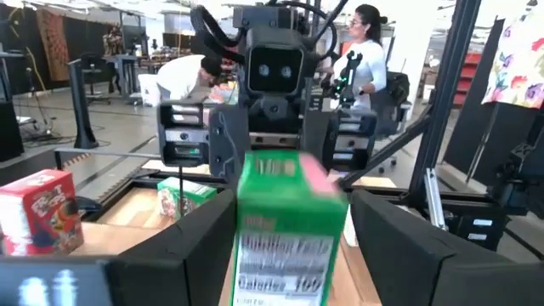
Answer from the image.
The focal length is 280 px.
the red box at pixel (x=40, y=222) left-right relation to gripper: Left
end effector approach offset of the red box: 20.4 cm
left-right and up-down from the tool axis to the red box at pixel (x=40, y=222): Left 31.3 cm, down 14.6 cm
